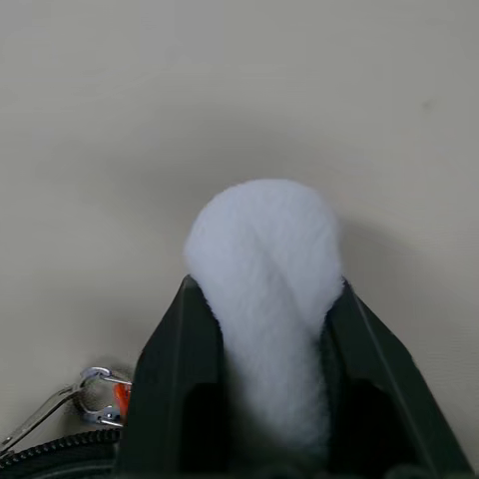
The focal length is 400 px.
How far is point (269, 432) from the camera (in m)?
0.060
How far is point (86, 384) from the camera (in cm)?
10.9
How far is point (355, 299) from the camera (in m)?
0.069
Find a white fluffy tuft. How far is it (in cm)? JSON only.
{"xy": [263, 240], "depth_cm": 7.0}
